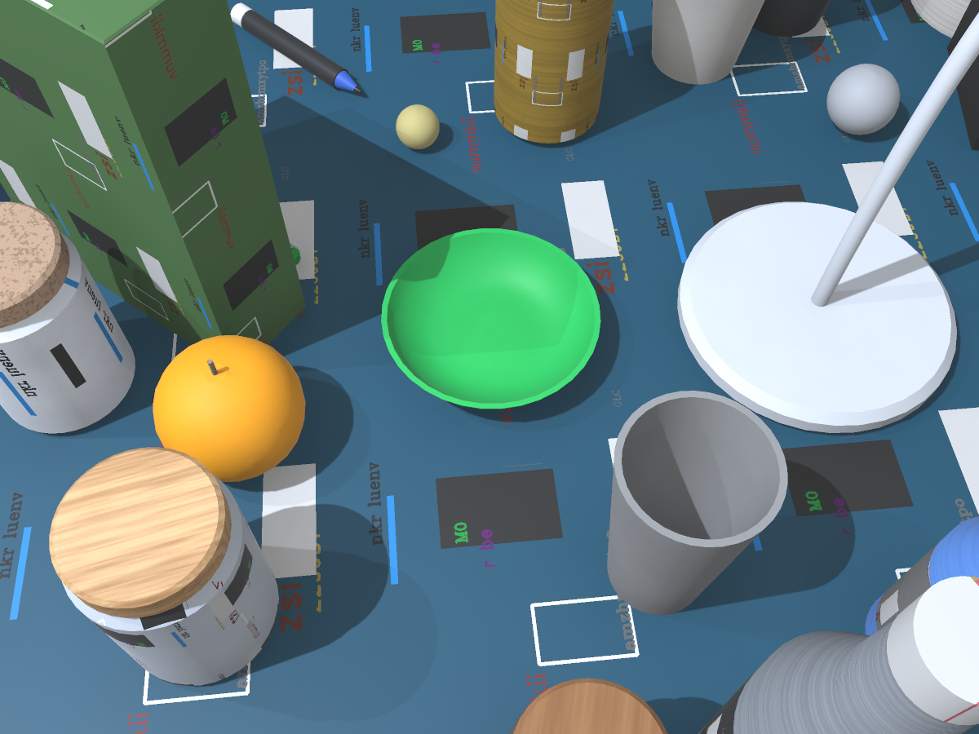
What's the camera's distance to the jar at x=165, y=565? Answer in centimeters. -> 35.5 centimetres.
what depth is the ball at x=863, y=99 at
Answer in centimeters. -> 59.0 centimetres.
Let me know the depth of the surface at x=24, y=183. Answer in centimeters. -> 50.3 centimetres.
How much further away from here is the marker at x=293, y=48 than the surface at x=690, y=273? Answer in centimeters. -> 10.0 centimetres.
